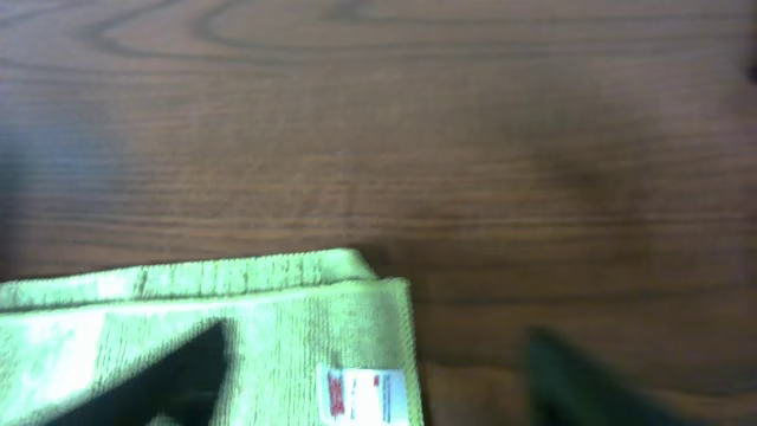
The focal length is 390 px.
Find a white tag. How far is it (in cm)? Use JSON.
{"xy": [368, 397], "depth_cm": 16.0}
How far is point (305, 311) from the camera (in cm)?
17.7
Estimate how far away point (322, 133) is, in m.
0.224
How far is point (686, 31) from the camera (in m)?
0.218
